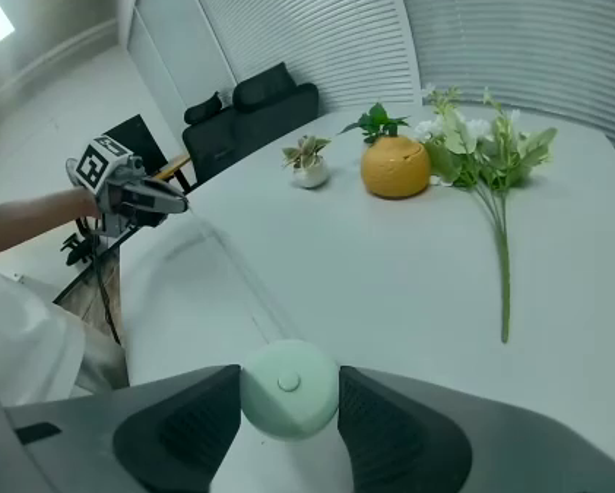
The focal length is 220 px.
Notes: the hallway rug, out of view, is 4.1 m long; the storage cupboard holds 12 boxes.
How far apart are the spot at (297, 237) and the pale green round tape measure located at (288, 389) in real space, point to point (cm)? 22.6 centimeters
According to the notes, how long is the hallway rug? The hallway rug is 4.1 m long.
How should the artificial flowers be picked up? Grip them gently by the stem so the petals and leaves aren't crushed.
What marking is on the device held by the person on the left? A black and white square marker
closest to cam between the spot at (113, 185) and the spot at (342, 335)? the spot at (342, 335)
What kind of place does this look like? It looks like an office or meeting room with a large table and window blinds.
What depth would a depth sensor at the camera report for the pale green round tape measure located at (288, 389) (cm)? 9.1 centimeters
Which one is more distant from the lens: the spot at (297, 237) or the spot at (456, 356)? the spot at (297, 237)
